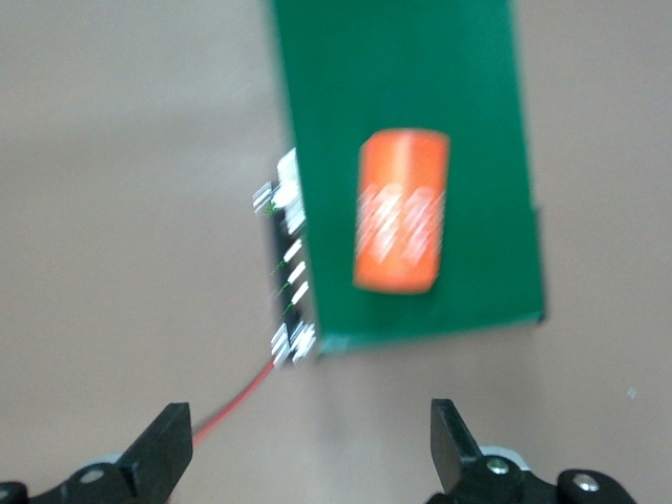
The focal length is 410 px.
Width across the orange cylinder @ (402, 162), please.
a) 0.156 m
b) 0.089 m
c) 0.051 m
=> c) 0.051 m
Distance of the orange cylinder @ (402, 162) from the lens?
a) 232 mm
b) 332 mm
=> a) 232 mm
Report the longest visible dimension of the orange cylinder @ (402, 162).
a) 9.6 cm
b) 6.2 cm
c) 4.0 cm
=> a) 9.6 cm
